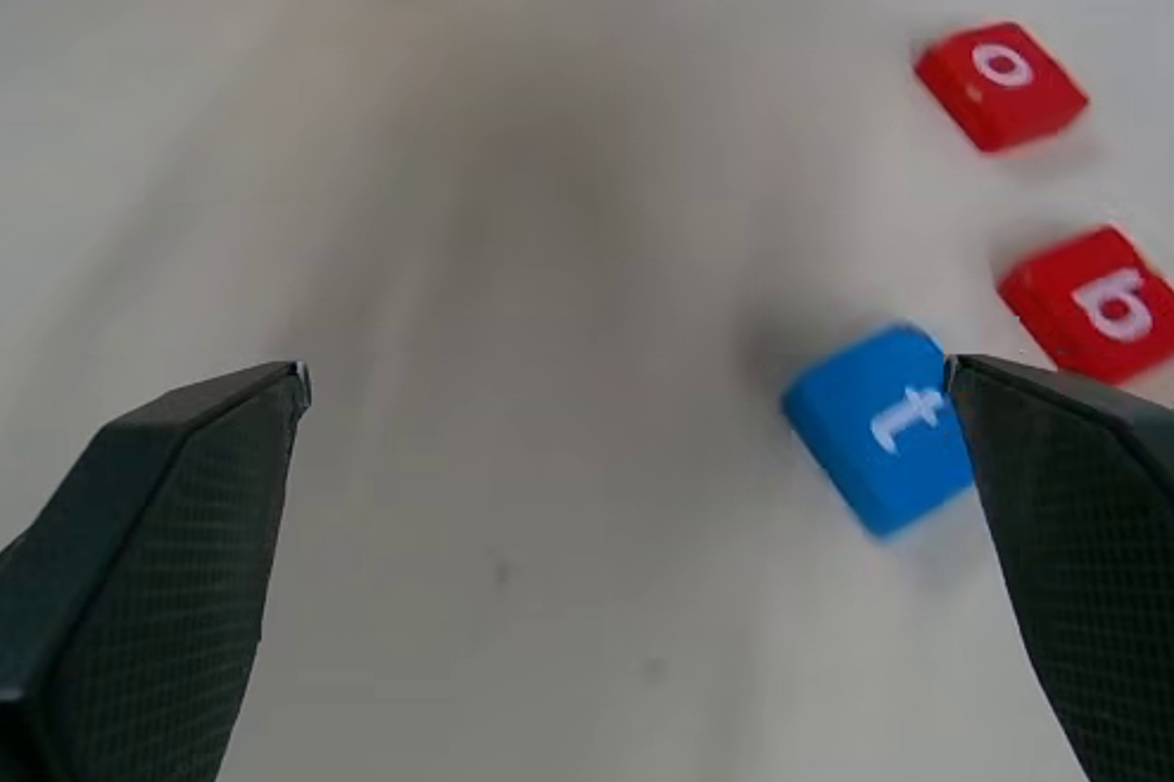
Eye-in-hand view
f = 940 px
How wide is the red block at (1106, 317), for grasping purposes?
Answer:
33 millimeters
